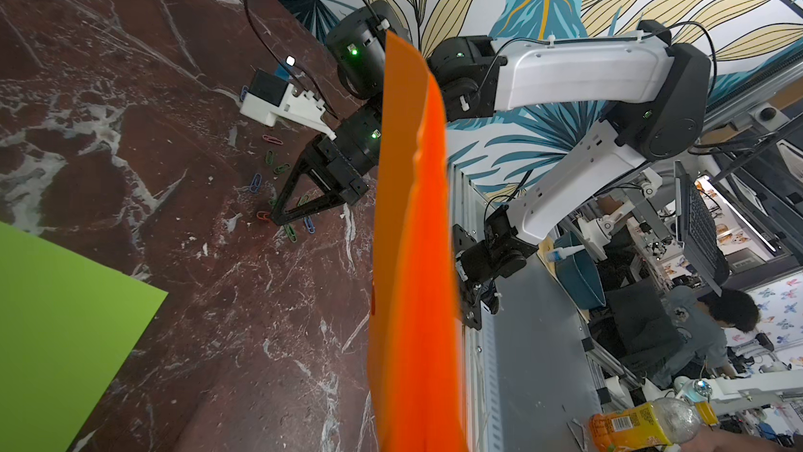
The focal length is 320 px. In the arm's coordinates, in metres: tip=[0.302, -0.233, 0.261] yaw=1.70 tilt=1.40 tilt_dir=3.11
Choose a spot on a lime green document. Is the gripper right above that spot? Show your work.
Lime green document: pixel (55, 316)
Where the gripper would land: below the image
Error right in the image ~ -0.107 m
Error up in the image ~ 0.073 m
Image right, in the arm's axes = (cos(yaw), sin(yaw)) = (cos(1.70), sin(1.70)) = (-0.129, 0.992)
Image up, in the arm's axes = (-sin(yaw), cos(yaw)) = (-0.992, -0.129)
Move = error right * image right + error up * image up = -0.107 * (-0.129, 0.992) + 0.073 * (-0.992, -0.129) = (-0.059, -0.116) m
Target = tip + move = (0.302, -0.233) + (-0.059, -0.116) = (0.243, -0.349) m
Length of the move = sqrt((-0.059)**2 + (-0.116)**2) = 0.130 m
Lined up (within 0.02 m)? 0.130 >= 0.02, so no
